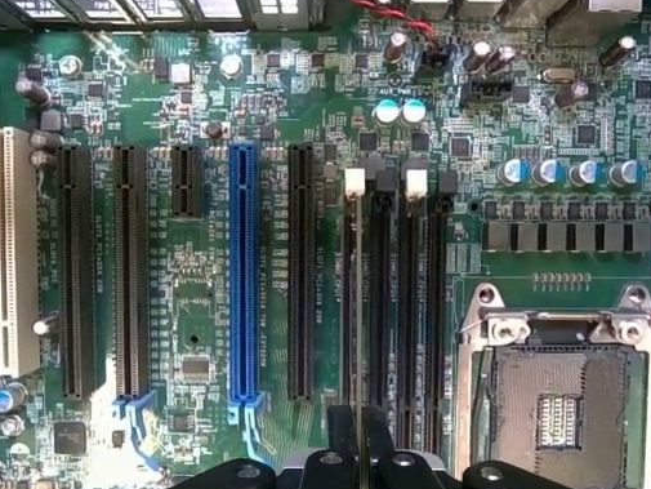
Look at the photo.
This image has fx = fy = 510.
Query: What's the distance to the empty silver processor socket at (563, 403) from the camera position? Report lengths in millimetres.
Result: Depth: 186 millimetres.
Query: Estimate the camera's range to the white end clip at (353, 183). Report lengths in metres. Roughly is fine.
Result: Roughly 0.17 metres.
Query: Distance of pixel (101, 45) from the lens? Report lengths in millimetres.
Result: 185 millimetres or so.
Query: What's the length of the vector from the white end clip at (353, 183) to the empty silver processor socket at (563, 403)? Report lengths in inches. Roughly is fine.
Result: About 4 inches.
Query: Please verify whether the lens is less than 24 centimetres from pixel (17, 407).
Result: yes
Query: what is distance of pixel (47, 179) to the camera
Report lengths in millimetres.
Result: It's about 184 millimetres away.
